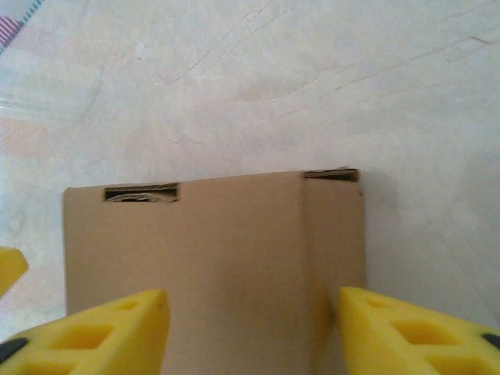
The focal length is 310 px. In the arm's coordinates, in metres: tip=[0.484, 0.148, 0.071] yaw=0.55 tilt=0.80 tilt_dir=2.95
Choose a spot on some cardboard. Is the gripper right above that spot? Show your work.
Cardboard: at (252, 254)
Where the gripper would land: (253, 303)
Offset right in the picture: about 0.000 m
Offset up in the picture: about 0.015 m
Picture right, in the arm's axes = (cos(yaw), sin(yaw)) = (cos(0.55), sin(0.55)) = (0.853, 0.523)
Picture up, in the arm's axes = (-sin(yaw), cos(yaw)) = (-0.523, 0.853)
Move = offset right * picture right + offset up * picture up = 0.000 * (0.853, 0.523) + 0.015 * (-0.523, 0.853) = (-0.008, 0.013) m
New position = tip + move = (0.484, 0.148) + (-0.008, 0.013) = (0.476, 0.161) m
Length of the move = sqrt((-0.008)^2 + 0.013^2) = 0.015 m
Lined up (within 0.02 m)? 0.015 < 0.02, so yes
